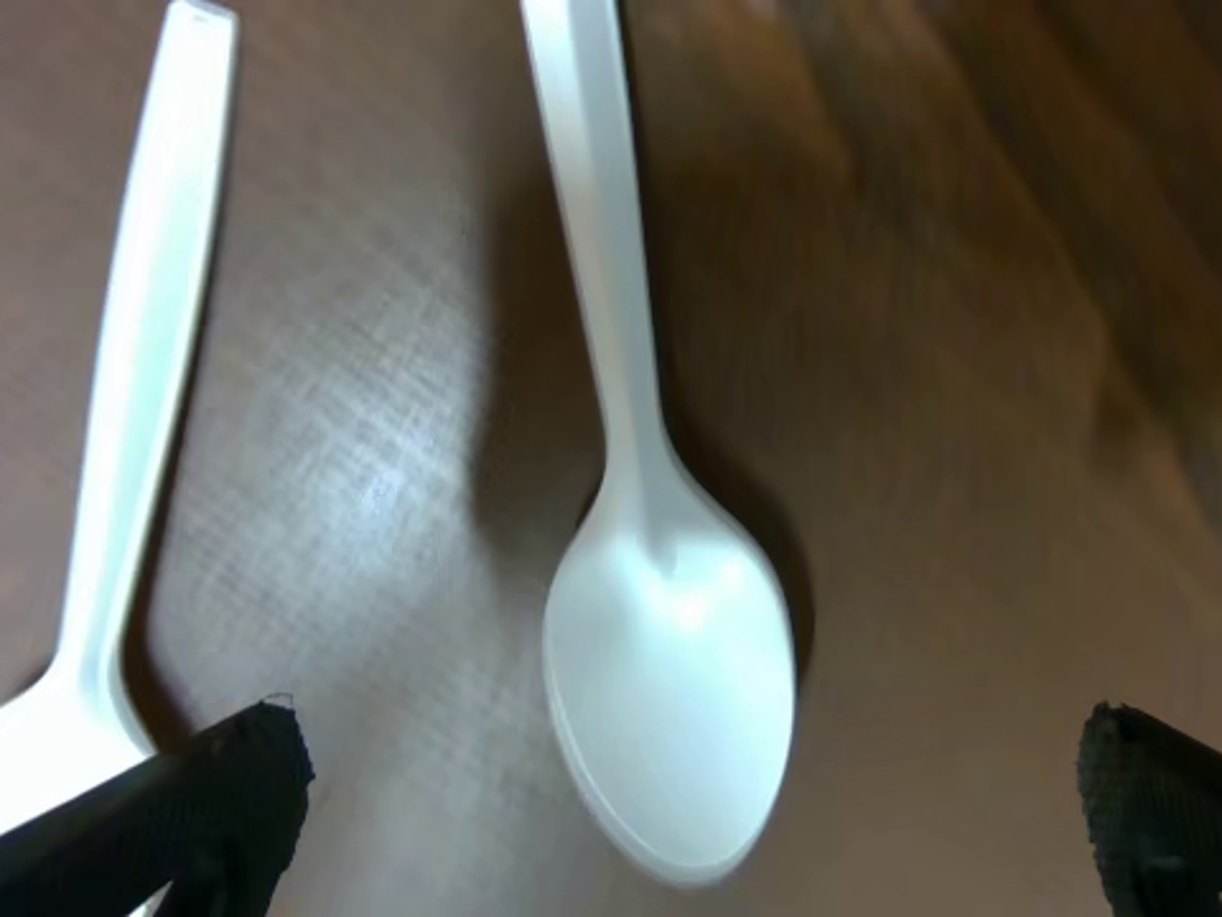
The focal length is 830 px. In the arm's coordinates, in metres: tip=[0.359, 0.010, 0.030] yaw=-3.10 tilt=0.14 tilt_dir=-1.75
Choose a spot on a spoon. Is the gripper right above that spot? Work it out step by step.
Spoon: pixel (668, 653)
Going straight down, the gripper lands at: (670, 618)
Gap right in the image ≈ 0.000 m
Gap up in the image ≈ -0.007 m
Image right, in the arm's axes = (cos(yaw), sin(yaw)) = (cos(-3.10), sin(-3.10)) = (-0.999, -0.042)
Image up, in the arm's axes = (-sin(yaw), cos(yaw)) = (0.042, -0.999)
Move = gap right · image right + gap up · image up = 0.000 · (-0.999, -0.042) + (-0.007) · (0.042, -0.999) = (0.000, 0.007) m
Target = tip + move = (0.359, 0.010) + (0.000, 0.007) = (0.359, 0.017) m
Distance to move = √(0.000² + 0.007²) = 0.007 m
Lined up (within 0.02 m)? 0.007 < 0.02, so yes
